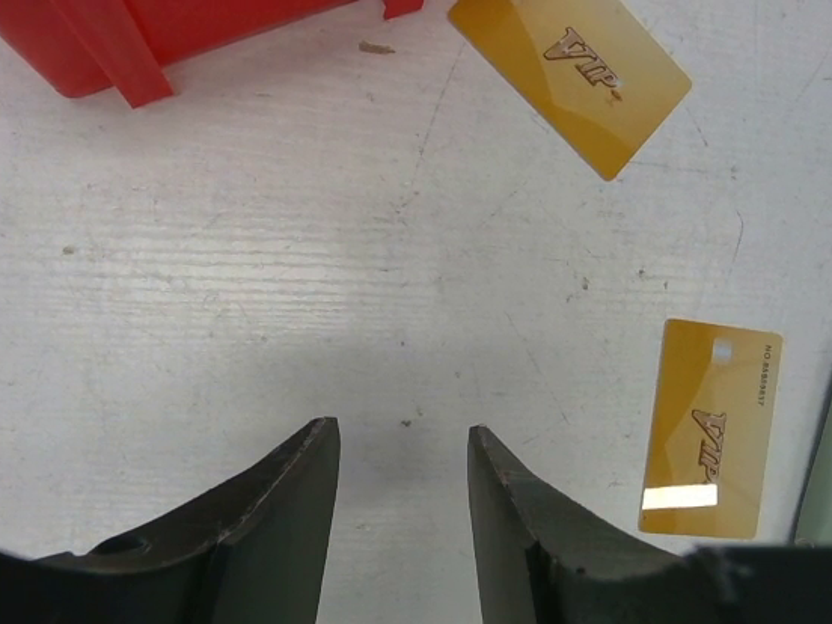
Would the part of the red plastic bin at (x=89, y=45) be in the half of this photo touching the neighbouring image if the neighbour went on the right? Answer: no
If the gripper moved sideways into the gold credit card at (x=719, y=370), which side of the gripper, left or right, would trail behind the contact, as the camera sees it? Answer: left
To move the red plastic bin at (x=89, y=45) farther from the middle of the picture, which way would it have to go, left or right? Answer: left
